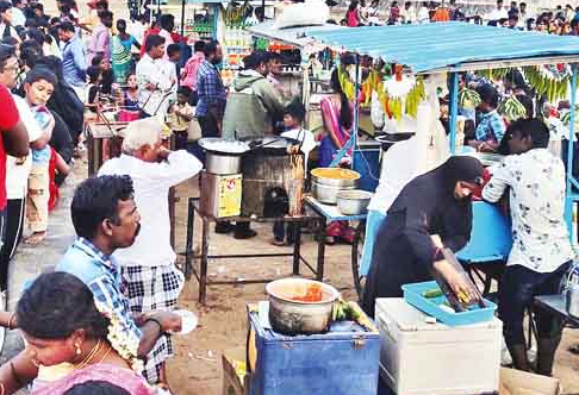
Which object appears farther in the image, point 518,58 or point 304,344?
point 518,58

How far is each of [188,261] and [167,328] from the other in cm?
418

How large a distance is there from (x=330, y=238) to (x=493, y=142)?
1904mm

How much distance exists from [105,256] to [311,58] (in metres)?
6.91

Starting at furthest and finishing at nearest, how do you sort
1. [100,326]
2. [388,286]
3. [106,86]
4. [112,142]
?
[106,86]
[112,142]
[388,286]
[100,326]

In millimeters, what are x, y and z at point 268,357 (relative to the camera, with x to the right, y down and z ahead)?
(-108, 824, 4626)

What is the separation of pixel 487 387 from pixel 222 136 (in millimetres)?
5211

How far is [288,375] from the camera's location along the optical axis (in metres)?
4.67

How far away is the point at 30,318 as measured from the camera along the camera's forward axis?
279cm

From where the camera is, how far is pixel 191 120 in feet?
33.1

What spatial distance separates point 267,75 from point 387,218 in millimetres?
4012

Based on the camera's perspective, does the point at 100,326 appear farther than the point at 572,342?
No

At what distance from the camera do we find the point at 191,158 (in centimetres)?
530

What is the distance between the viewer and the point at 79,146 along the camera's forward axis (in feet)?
37.6

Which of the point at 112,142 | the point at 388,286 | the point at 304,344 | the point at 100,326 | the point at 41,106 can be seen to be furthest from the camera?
the point at 112,142

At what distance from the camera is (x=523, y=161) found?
571cm

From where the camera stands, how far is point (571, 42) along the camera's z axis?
651 cm

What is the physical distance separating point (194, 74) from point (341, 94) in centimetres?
296

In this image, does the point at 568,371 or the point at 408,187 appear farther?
the point at 568,371

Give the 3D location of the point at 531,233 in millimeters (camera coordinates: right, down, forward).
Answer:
(1524, 227, 5673)

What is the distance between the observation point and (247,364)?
5085 millimetres

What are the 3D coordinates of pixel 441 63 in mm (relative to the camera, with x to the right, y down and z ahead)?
(1005, -888, 5896)

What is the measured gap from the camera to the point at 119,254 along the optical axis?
497 cm
